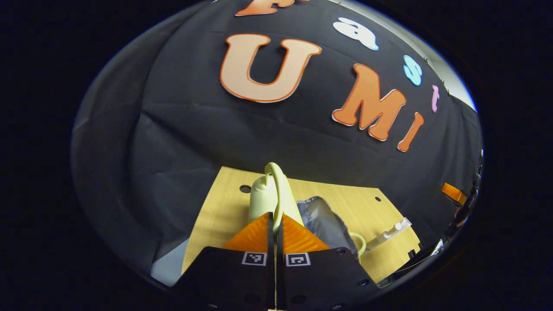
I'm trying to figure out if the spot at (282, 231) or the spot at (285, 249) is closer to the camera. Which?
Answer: Going with the spot at (285, 249).
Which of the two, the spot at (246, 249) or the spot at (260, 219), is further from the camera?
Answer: The spot at (260, 219) is the farther one.
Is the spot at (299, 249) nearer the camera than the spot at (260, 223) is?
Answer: yep
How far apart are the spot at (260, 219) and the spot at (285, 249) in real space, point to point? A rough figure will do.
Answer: Roughly 0.05 m.
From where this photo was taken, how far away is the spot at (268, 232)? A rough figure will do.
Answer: Looks like 0.10 m.
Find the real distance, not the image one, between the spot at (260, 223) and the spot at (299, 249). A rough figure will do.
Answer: Roughly 0.05 m.
